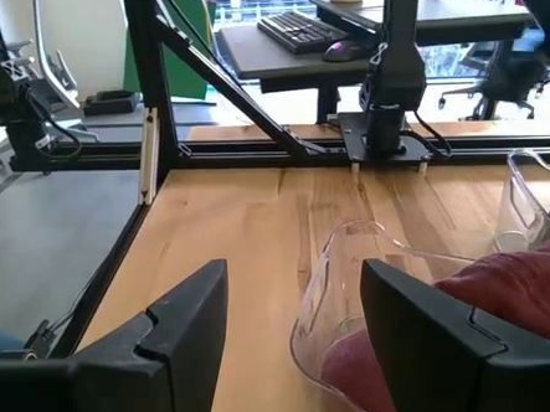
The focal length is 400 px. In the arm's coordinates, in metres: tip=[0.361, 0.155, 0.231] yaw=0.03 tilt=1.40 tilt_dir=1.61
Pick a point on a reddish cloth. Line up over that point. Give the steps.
Reddish cloth: pixel (515, 291)
Spot straight below the gripper: below the picture
Error right in the picture ~ 0.141 m
Error up in the picture ~ 0.111 m
Picture right, in the arm's axes = (cos(yaw), sin(yaw)) = (cos(0.03), sin(0.03)) = (1.000, 0.030)
Picture up, in the arm's axes = (-sin(yaw), cos(yaw)) = (-0.030, 1.000)
Move = error right * picture right + error up * picture up = 0.141 * (1.000, 0.030) + 0.111 * (-0.030, 1.000) = (0.138, 0.115) m
Goal = tip + move = (0.361, 0.155) + (0.138, 0.115) = (0.499, 0.270) m
Distance to move = sqrt(0.138**2 + 0.115**2) = 0.180 m
Lined up before moving (within 0.02 m)? 0.180 >= 0.02, so no
